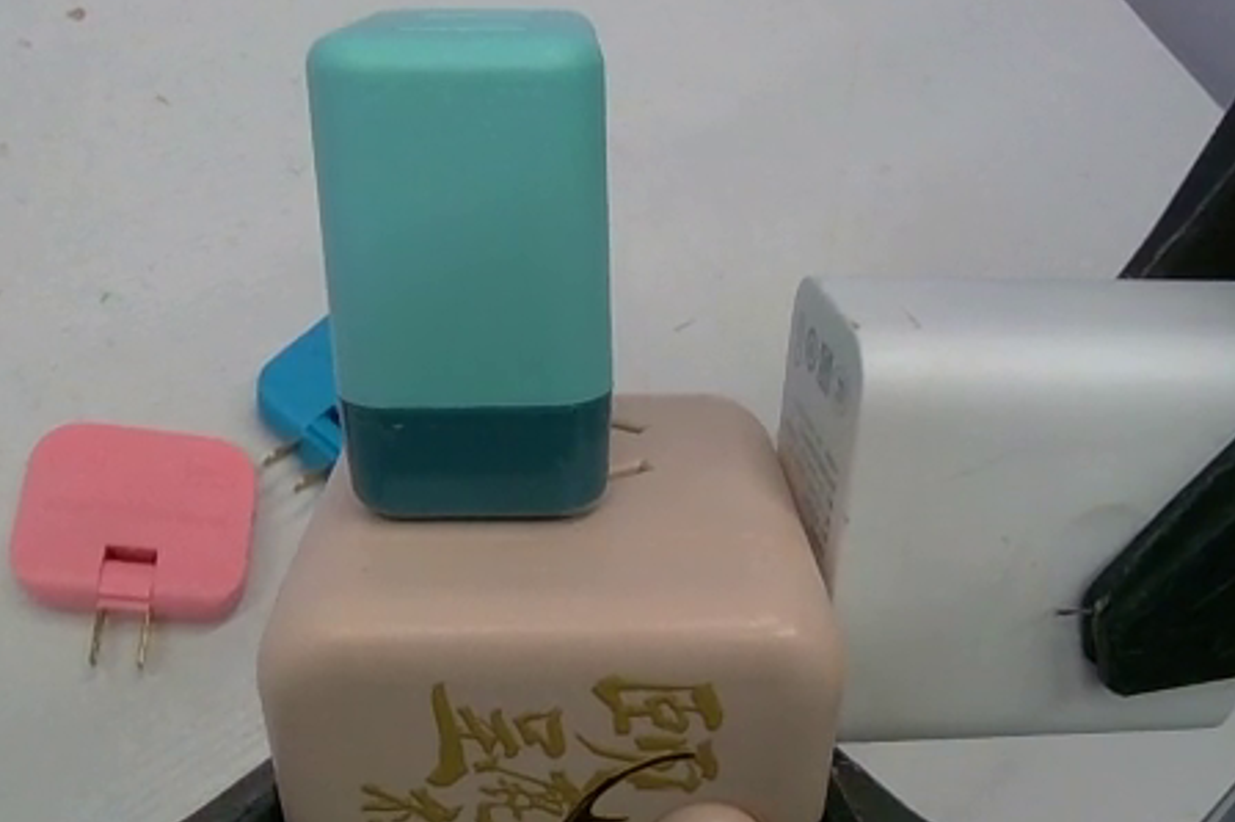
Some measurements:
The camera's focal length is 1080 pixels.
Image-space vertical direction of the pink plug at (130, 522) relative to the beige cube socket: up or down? up
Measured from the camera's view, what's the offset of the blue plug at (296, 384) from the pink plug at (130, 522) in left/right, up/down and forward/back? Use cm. right by 3.9; up by 4.6; forward by 3.3
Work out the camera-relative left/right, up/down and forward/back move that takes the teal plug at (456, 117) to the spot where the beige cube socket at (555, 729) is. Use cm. right by 0.8; down by 5.4; forward by 0.9
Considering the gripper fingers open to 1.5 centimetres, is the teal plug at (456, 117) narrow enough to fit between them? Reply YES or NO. NO
